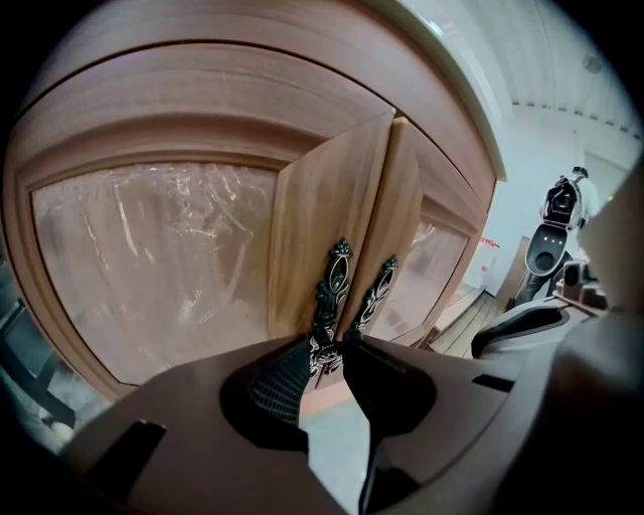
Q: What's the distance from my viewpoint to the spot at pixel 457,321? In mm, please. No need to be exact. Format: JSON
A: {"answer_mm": 814}
